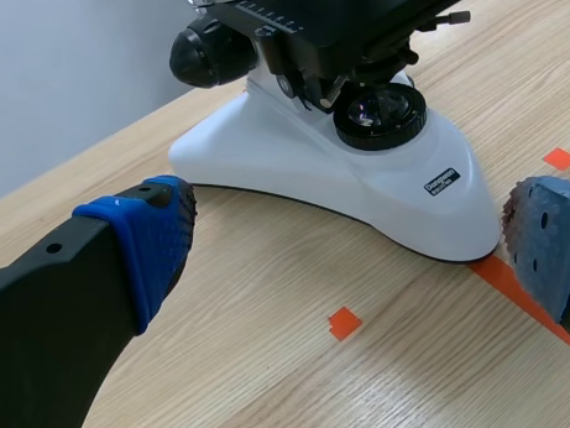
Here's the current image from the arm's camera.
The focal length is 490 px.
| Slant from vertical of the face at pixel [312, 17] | 88° |
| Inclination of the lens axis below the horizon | 44° |
